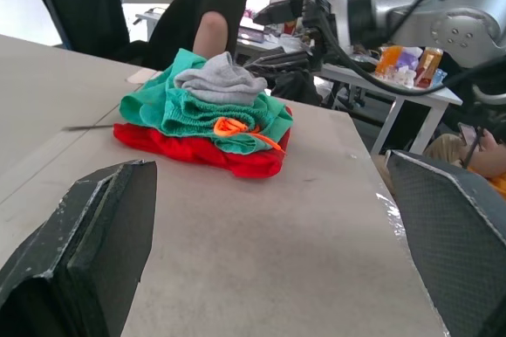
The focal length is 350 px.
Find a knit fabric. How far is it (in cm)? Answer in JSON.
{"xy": [164, 107], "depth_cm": 39.3}
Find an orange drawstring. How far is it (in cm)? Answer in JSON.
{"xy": [227, 127], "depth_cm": 35.2}
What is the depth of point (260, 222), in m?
0.308
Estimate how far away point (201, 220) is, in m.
0.293
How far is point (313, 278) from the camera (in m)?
0.260
